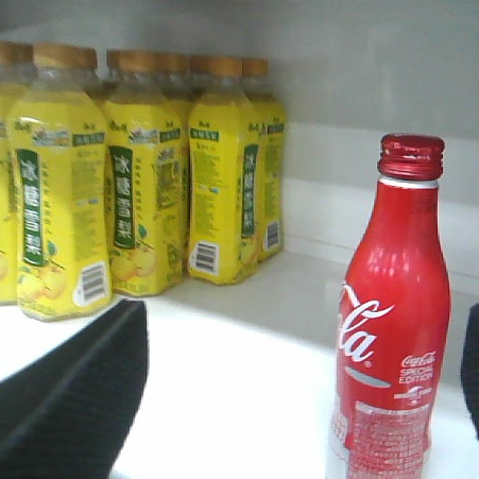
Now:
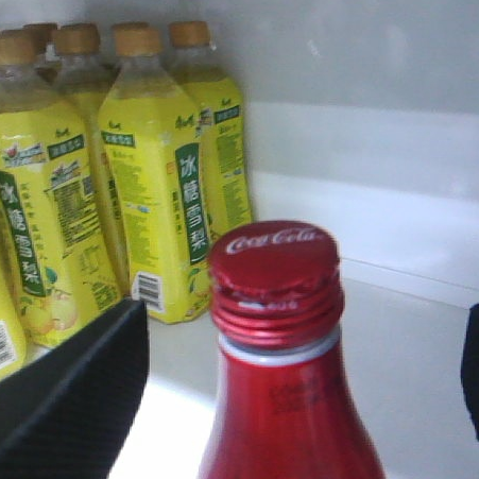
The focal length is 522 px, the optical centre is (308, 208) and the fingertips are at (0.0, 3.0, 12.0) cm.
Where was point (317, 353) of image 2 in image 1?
[431, 186]
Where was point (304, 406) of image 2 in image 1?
[422, 212]
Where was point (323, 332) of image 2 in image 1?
[434, 177]
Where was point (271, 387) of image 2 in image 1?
[409, 198]
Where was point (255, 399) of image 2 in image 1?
[400, 205]
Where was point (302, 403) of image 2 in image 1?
[422, 209]
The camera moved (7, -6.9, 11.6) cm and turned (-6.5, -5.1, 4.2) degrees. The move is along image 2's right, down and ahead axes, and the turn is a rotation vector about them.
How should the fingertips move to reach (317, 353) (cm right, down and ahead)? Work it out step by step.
Match in image 1: (431, 186)
Lens distortion: small
With the camera's turn undone = (431, 186) rotated by (6.5, 5.1, -4.2) degrees = (479, 114)
Parallax in y = 114 − 353 = -239 px
Pixels from centre = 114 − 208 = -94 px
Depth = (focal length × move down − pixels from centre × move ahead) / parallax = (522 × (-6.9) − (-94) × 11.6) / (-239) = (-3601.8 − (-1090.4)) / (-239) = -2511.4 / (-239) = 10.5 cm
Right of the camera = (x − centre x) × depth / focal length = (317 − 308) × 10.5 / 522 = 0.2 cm
Down from the camera = (y − centre y) × depth / focal length = (353 − 208) × 10.5 / 522 = 2.9 cm
Offset = (right, down, depth) − fingertips = (0.2, 2.9, 10.5) − (0.0, 3.0, 12.0) = (0.2, -0.1, -1.5) cm
Is that point where the fingertips would close? yes
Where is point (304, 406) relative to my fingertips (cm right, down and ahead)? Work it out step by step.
Match in image 1: (422, 212)
Lens distortion: small
With the camera's turn undone = (422, 212) rotated by (6.5, 5.1, -4.2) degrees = (470, 142)
Parallax in y = 142 − 406 = -264 px
Pixels from centre = 142 − 208 = -66 px
Depth = (focal length × move down − pixels from centre × move ahead) / parallax = (522 × (-6.9) − (-66) × 11.6) / (-264) = (-3601.8 − (-765.6)) / (-264) = -2836.2 / (-264) = 10.7 cm
Right of the camera = (x − centre x) × depth / focal length = (304 − 308) × 10.7 / 522 = -0.1 cm
Down from the camera = (y − centre y) × depth / focal length = (406 − 208) × 10.7 / 522 = 4.1 cm
Offset = (right, down, depth) − fingertips = (-0.1, 4.1, 10.7) − (0.0, 3.0, 12.0) = (-0.1, 1.1, -1.3) cm
Is that point where the fingertips would close? yes
